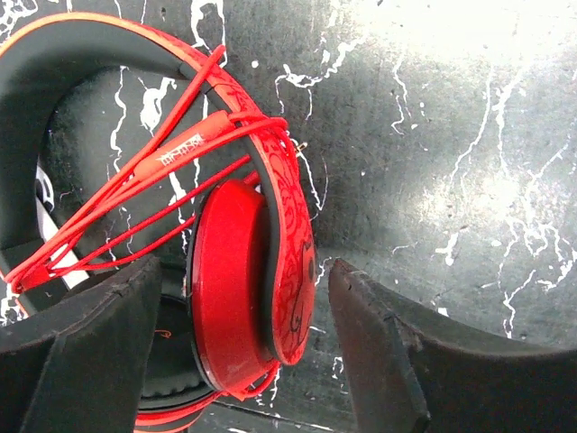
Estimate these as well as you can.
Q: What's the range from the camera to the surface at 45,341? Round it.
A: 7 centimeters
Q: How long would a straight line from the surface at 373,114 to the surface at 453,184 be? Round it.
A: 5 centimeters
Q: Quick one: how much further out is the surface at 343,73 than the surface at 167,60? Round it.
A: 3 centimeters
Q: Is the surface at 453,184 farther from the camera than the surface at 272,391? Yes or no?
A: no
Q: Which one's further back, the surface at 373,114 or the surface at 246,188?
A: the surface at 373,114
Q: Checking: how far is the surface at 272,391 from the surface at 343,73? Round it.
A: 19 centimeters
